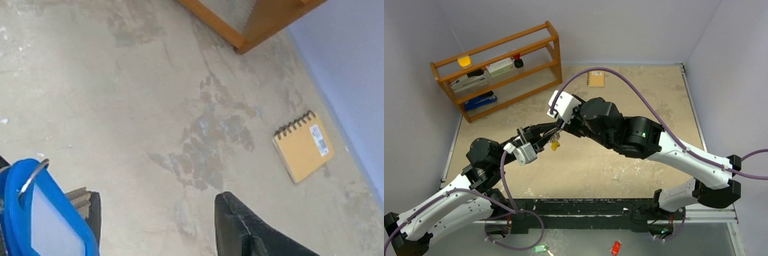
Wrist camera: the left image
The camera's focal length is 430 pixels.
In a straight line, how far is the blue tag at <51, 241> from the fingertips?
About 0.063 metres straight-line.
